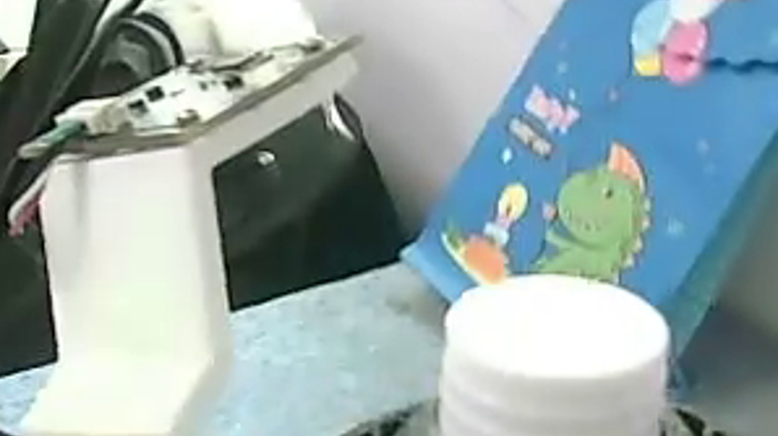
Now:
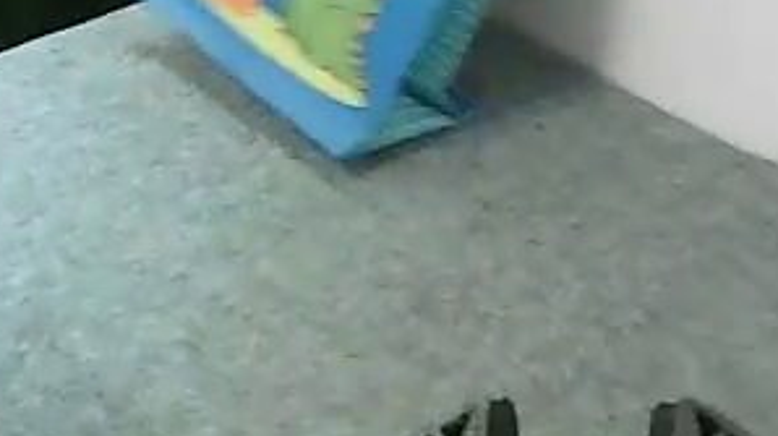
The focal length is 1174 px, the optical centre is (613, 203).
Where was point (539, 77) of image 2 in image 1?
[768, 360]
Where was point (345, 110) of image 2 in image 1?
hidden
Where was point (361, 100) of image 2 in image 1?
hidden
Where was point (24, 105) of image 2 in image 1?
[291, 352]
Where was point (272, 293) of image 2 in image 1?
out of view
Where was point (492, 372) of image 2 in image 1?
out of view
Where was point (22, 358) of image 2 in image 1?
out of view
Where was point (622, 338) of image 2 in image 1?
out of view
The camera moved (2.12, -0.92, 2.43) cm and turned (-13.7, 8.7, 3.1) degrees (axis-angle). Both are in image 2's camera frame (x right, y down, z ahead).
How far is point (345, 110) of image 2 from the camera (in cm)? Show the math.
Match in image 1: hidden, so can't triangulate
Depth by eye ≈ 56.7 cm
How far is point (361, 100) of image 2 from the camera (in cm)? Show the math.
Match in image 1: hidden, so can't triangulate
Depth by eye ≈ 56.6 cm
